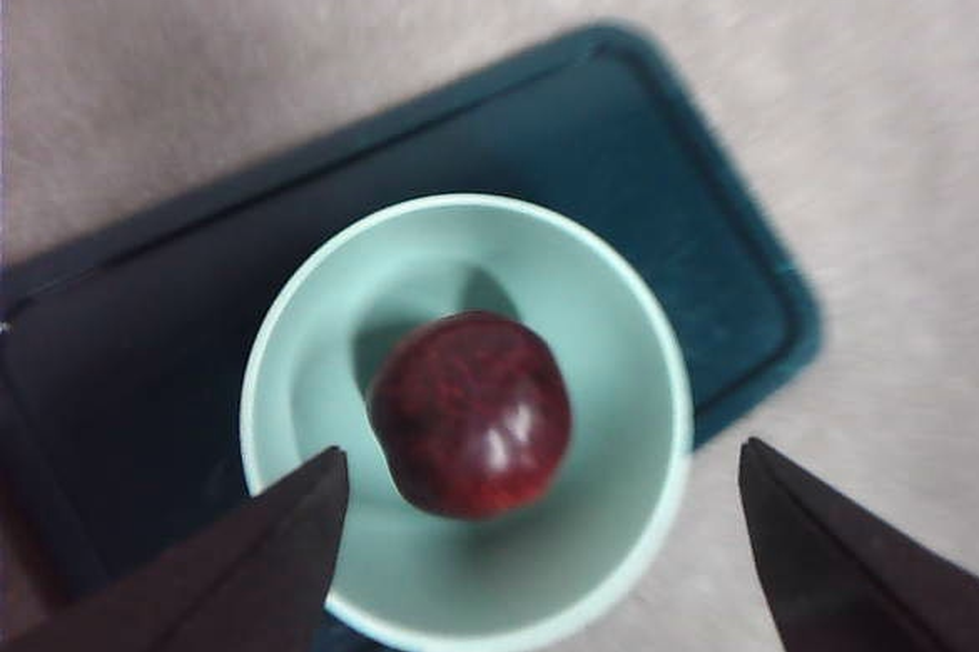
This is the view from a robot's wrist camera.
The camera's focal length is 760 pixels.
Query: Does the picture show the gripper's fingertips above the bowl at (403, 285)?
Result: No.
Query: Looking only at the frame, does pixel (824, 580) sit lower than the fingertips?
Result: Yes.
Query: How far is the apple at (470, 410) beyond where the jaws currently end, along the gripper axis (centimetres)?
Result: 7.8 centimetres or so.
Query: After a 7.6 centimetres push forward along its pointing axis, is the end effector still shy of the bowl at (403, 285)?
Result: yes
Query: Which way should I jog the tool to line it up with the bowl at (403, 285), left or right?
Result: For the bowl at (403, 285), it's left.
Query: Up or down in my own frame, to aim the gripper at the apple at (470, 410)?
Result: Move the gripper down.
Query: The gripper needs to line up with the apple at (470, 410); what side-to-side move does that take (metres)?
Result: 0.022 metres left, roughly.
